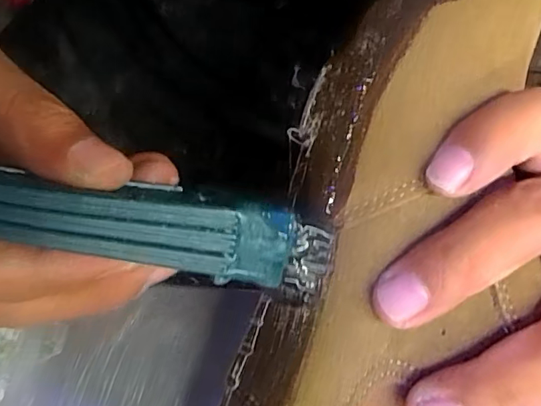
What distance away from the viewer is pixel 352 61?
15.2 centimetres

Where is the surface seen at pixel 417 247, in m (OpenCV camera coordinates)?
(0.043, 0.012, 0.146)

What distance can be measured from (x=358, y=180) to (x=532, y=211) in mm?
48

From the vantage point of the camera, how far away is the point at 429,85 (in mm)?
148

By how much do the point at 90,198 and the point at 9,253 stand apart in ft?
0.09

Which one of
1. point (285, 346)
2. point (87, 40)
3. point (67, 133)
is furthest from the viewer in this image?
point (87, 40)

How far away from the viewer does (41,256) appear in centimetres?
12.7

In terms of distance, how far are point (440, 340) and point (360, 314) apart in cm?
2.7

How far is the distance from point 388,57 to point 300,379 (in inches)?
3.97

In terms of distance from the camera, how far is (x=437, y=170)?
142 millimetres

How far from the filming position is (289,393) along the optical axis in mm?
151

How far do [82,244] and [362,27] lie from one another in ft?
0.35

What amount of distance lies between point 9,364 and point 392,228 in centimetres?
19.2

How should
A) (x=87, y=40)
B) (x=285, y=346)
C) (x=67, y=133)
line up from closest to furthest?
(x=67, y=133) → (x=285, y=346) → (x=87, y=40)

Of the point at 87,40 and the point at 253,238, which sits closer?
the point at 253,238

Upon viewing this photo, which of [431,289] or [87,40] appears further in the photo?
[87,40]

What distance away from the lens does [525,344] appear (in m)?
0.15

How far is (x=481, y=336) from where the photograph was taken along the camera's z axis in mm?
155

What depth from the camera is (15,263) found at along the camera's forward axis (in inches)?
4.88

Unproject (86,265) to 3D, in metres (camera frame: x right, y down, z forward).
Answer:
(-0.049, 0.016, 0.130)

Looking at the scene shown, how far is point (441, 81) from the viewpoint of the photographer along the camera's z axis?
0.15 meters

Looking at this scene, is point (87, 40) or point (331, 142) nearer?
point (331, 142)

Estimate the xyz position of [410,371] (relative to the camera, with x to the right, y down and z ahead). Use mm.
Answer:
(42, 50, 154)
